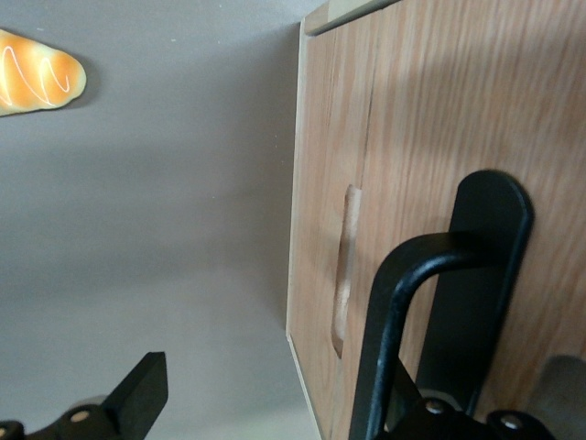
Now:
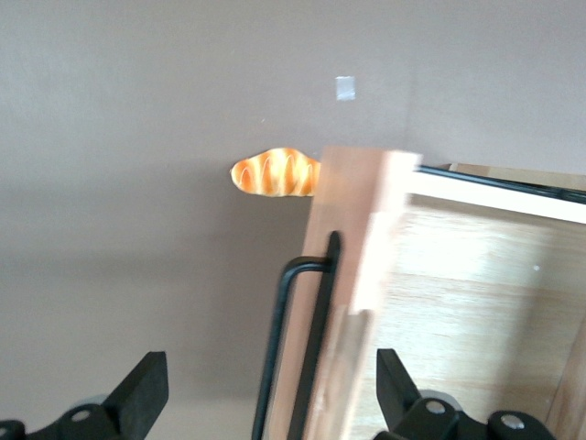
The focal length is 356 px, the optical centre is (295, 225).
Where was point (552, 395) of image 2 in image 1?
hidden
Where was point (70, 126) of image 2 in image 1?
out of view
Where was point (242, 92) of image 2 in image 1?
out of view
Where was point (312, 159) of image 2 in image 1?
[20, 39]
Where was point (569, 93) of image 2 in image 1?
out of view
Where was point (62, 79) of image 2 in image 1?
out of view
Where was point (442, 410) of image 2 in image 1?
on the gripper
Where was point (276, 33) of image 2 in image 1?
out of view
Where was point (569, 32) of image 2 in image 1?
out of view
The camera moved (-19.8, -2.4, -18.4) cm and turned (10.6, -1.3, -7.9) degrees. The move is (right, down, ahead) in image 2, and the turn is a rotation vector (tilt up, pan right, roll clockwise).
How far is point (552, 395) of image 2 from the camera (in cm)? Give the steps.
In image 1: hidden, so can't triangulate
Depth ≈ 37.2 cm
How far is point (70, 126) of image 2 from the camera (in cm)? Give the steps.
In image 1: out of view, so can't triangulate
Depth ≈ 42.5 cm
